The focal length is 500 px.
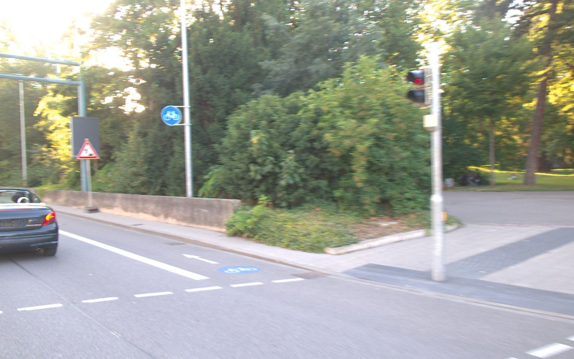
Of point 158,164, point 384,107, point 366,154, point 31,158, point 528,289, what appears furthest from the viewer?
point 31,158

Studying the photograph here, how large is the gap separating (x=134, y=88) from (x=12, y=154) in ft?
105

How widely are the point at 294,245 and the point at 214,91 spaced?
8632 mm

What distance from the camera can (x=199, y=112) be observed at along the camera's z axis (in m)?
18.2

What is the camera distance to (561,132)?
54.4m

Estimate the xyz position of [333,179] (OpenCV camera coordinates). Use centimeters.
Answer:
(123, 1, 1339)

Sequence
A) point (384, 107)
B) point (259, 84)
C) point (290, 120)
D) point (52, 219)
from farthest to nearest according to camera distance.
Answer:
point (259, 84) > point (290, 120) > point (384, 107) > point (52, 219)

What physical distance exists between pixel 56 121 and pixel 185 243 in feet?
77.0

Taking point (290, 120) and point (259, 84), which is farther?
point (259, 84)

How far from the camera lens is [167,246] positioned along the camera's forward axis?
40.6ft

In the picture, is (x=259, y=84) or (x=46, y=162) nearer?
(x=259, y=84)

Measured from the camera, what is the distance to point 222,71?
1858cm

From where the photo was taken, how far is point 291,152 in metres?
11.9

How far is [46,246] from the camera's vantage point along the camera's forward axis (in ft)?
31.7

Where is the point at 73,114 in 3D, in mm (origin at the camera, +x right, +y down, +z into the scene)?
(-12758, -3693, 30040)

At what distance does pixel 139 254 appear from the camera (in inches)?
435

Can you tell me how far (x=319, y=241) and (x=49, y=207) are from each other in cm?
557

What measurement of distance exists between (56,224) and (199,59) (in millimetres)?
9084

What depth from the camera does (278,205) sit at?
13.4 meters

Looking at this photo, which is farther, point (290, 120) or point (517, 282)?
point (290, 120)

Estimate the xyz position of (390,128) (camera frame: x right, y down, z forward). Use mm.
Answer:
(2659, -1245, 12846)

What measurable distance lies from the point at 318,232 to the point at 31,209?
567 cm

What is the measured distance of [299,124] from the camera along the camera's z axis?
13.2m
